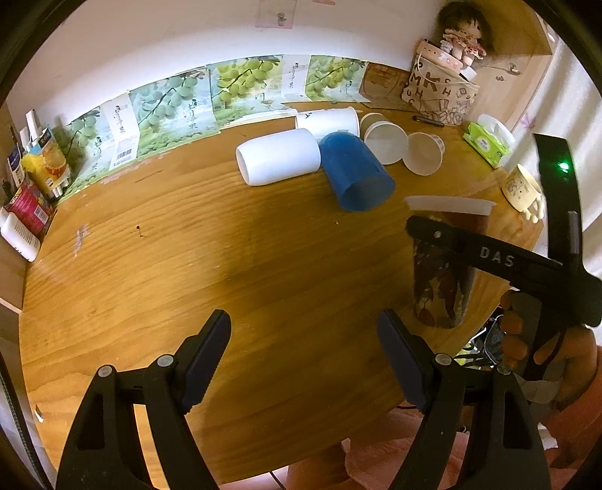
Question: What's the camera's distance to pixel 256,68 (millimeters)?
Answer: The depth is 337mm.

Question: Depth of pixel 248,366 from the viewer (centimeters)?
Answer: Its depth is about 17.8cm.

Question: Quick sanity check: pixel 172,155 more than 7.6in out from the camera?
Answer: Yes

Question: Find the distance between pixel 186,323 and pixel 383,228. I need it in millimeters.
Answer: Looks like 240mm.

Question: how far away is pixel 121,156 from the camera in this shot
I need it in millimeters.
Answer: Maybe 291mm.

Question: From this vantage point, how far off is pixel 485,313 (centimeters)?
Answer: 22.6cm, roughly.

